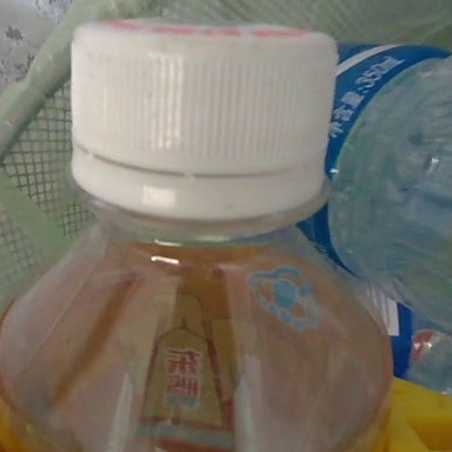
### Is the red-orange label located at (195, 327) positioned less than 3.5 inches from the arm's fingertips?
Yes.

